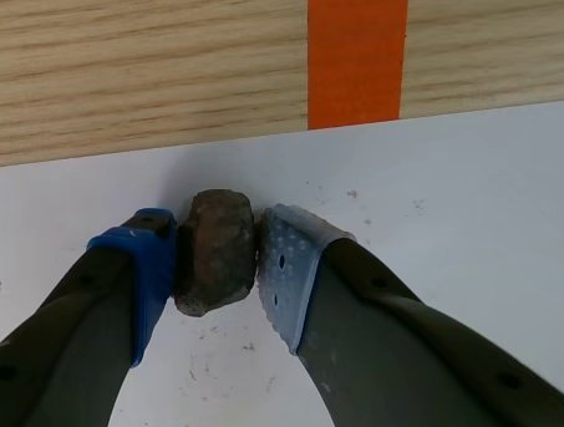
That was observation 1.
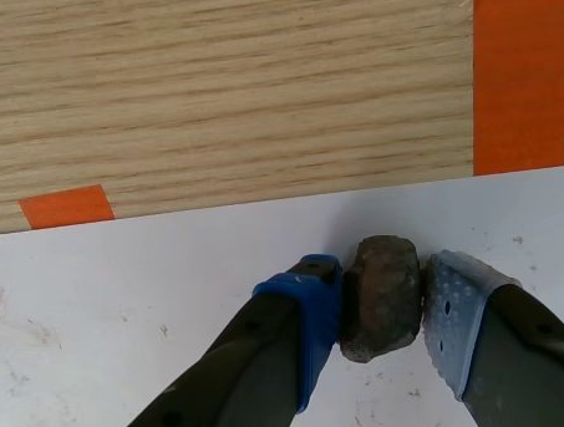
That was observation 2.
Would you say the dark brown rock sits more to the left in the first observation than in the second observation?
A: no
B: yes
B
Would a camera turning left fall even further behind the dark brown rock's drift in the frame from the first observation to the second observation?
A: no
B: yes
B
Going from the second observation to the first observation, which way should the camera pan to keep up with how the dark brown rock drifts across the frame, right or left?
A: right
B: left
B
